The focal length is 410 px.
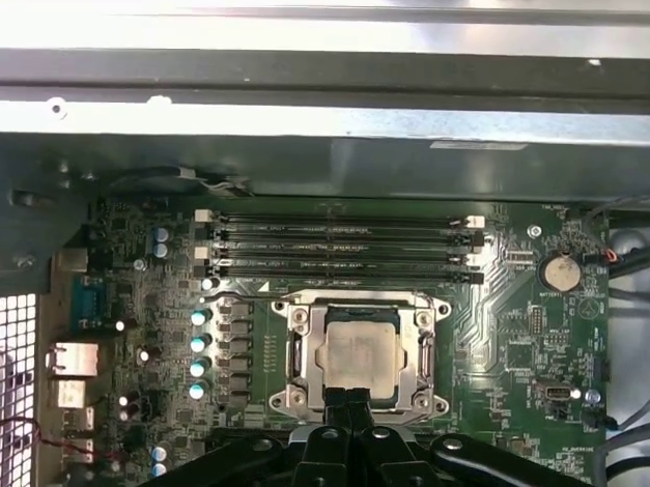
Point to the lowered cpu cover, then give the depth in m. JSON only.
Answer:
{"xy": [304, 352], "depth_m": 0.229}

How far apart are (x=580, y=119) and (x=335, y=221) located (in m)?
0.156

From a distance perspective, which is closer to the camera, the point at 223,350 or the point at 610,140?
the point at 610,140

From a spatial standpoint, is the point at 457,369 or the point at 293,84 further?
the point at 457,369

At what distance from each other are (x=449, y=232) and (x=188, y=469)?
181 mm

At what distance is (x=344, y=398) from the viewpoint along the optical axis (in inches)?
5.86

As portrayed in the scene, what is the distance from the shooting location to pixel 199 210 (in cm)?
22.0

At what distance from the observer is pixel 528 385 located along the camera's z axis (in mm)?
235

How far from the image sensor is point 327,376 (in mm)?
228

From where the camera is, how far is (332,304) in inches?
9.10

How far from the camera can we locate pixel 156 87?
9.0cm

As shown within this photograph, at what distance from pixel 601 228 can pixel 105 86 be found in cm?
25.6

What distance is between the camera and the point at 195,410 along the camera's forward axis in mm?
235

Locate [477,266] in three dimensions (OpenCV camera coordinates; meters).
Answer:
(0.082, 0.013, 0.222)

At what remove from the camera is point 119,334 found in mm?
232

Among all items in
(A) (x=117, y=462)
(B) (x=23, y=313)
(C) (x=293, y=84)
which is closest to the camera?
(C) (x=293, y=84)

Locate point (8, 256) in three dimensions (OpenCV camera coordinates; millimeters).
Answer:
(-127, 5, 162)

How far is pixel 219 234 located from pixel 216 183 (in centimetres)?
2.9
